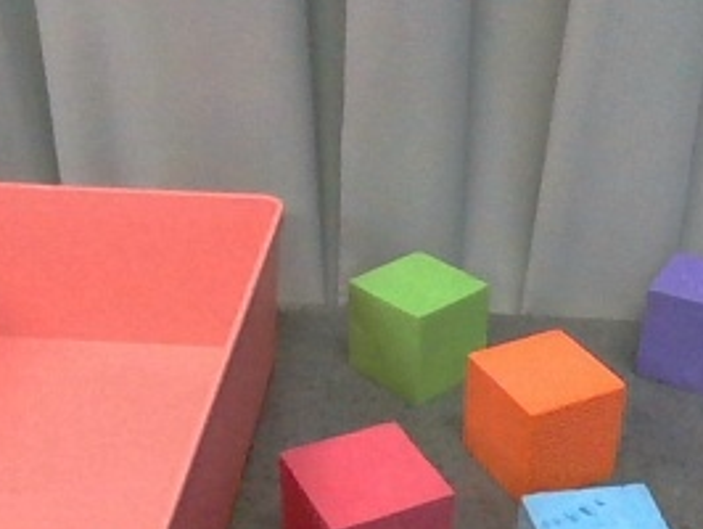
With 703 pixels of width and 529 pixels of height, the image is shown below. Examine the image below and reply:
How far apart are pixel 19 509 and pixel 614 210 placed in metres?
0.395

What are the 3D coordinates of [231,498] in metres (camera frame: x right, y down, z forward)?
(-0.059, 0.115, 0.515)

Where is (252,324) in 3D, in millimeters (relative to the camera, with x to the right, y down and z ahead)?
(-49, 31, 546)

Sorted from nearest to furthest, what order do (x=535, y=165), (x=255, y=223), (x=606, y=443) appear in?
(x=606, y=443)
(x=255, y=223)
(x=535, y=165)

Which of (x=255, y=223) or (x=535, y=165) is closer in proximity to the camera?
(x=255, y=223)

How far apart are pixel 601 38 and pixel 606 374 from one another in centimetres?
20.8

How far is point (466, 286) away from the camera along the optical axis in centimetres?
61.9

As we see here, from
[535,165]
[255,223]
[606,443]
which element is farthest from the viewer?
[535,165]

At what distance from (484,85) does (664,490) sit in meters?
0.276

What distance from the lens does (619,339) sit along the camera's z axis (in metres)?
0.682

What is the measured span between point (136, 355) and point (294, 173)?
155 mm

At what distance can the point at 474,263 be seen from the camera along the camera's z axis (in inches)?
28.17

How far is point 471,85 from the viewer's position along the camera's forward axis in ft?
2.196

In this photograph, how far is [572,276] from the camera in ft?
2.291

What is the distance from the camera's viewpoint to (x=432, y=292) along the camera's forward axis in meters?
0.613

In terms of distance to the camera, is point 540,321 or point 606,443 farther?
point 540,321

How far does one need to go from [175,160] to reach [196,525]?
331mm

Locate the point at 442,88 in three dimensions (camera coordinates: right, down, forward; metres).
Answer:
(0.057, -0.105, 0.656)

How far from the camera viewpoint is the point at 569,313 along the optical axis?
710 millimetres

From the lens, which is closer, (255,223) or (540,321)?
(255,223)

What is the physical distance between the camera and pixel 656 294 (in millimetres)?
611

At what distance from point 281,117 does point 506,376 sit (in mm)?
245

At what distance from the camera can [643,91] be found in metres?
0.638
